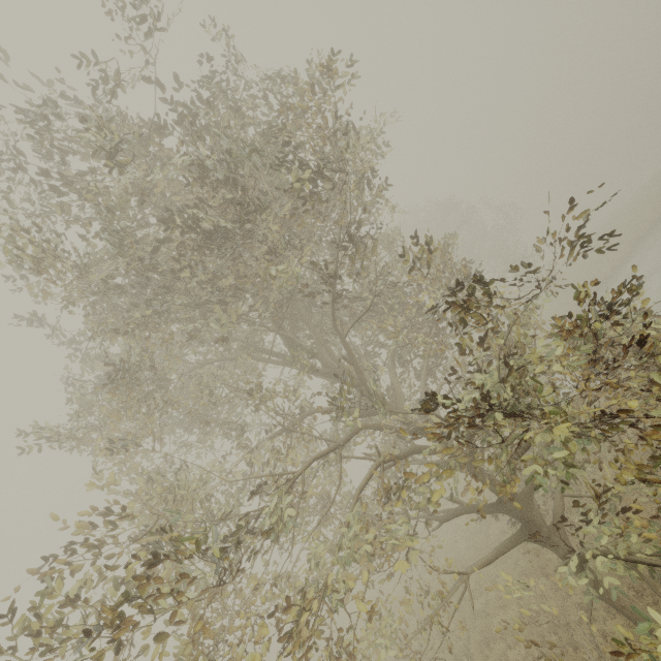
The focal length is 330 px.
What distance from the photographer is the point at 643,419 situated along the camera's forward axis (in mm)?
3375

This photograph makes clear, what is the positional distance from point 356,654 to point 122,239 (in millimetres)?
7982

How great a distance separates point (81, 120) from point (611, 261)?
33.1 meters

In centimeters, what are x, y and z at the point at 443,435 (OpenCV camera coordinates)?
(138, 128, 403)

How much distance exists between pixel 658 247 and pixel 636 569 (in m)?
24.5

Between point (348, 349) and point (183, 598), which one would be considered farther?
point (348, 349)

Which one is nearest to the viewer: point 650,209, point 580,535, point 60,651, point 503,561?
point 60,651

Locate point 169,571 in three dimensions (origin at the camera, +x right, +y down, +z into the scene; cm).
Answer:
(-186, 280, 383)

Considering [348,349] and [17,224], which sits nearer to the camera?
[17,224]

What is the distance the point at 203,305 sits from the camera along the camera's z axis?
6.11 m

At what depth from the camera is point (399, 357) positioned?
30.1 feet

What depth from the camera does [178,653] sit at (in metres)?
3.24

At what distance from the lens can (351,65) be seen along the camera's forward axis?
5375mm

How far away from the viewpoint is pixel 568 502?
10.9m

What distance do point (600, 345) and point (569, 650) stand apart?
28.5 ft

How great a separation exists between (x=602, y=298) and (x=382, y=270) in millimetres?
2836

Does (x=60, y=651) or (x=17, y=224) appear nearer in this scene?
(x=60, y=651)

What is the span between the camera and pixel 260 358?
838 centimetres

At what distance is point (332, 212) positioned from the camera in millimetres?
8281

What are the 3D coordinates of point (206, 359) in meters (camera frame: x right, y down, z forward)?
(-3.24, 0.77, 8.62)

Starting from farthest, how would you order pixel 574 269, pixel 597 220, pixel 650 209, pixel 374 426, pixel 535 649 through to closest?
pixel 597 220
pixel 574 269
pixel 650 209
pixel 535 649
pixel 374 426
